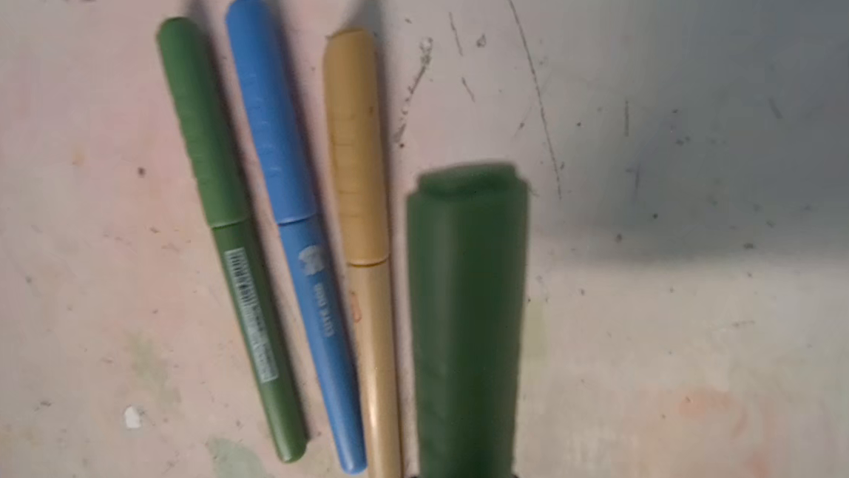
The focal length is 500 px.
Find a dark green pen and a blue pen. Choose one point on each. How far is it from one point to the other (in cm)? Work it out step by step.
Dark green pen: pixel (191, 76), depth ≈ 15.1 cm
Blue pen: pixel (260, 64), depth ≈ 14.0 cm
Gap in the image plane ≈ 2.5 cm
Depth gap = 15.1 − 14.0 = 1.1 cm
Straight-line distance = √(gap in the image plane² + depth gap²) = √(2.5² + 1.1²) = 2.7 cm
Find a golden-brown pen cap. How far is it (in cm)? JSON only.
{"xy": [349, 67], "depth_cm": 12.9}
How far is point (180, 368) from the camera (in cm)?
19.9
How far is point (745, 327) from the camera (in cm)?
11.9
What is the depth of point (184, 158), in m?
0.174
